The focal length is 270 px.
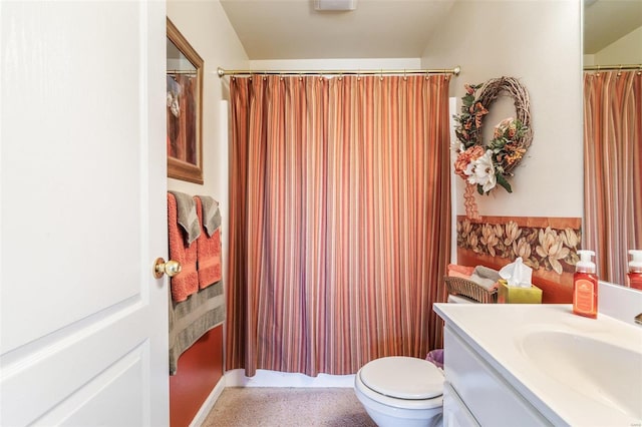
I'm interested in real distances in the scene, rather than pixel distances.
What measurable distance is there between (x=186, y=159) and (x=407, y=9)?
1706 mm

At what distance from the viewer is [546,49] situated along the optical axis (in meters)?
1.04

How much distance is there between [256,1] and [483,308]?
209cm

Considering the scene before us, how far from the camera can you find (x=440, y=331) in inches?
67.1

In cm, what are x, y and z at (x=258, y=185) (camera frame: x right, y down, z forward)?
(-41, -18, 175)

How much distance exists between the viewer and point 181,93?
4.28ft

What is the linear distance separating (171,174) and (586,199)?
1581mm

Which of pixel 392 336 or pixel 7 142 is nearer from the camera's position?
pixel 7 142

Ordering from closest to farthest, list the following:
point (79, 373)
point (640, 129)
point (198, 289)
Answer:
point (79, 373) → point (640, 129) → point (198, 289)

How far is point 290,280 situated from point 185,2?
1599 mm

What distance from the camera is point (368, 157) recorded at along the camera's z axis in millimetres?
1729

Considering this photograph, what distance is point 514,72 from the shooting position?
1210 mm

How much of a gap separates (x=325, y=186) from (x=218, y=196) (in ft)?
2.30

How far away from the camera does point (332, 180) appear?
1735mm

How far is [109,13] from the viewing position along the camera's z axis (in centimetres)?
63

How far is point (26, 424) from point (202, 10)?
183 cm

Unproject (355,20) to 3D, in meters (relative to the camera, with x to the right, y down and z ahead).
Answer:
(0.24, -1.34, 1.86)

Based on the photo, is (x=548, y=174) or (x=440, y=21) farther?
(x=440, y=21)

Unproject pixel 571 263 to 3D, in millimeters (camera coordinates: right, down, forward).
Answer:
(880, 175, 944)

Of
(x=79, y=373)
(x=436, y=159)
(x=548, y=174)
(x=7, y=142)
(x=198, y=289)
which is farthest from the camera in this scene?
(x=436, y=159)

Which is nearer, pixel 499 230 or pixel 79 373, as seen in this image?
pixel 79 373

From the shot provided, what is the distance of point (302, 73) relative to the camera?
70.1 inches

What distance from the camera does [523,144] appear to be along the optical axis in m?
1.12
